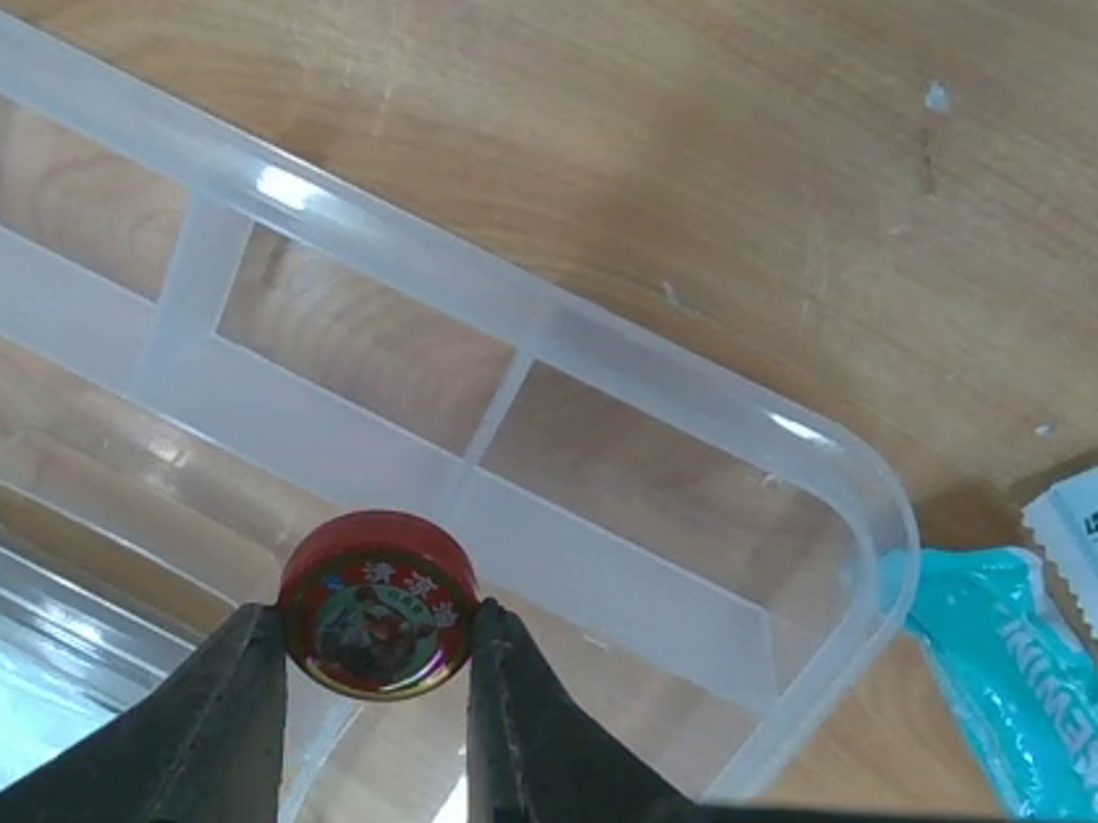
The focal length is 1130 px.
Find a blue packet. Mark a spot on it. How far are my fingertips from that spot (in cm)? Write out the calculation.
Where the fingertips would meet: at (360, 633), depth ≈ 14.9 cm
Blue packet: at (1067, 758), depth ≈ 16.5 cm
Ahead = object depth − fingertip depth = 16.5 − 14.9 = 1.6 cm
Right of the fingertips ≈ 10.4 cm
Down from the fingertips ≈ 2.1 cm
Total distance = √(ahead² + right² + down²) = √(1.6² + 10.4² + 2.1²) = 10.7 cm
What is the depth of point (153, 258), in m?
0.169
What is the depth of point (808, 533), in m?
0.166
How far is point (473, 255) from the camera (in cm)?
14.7
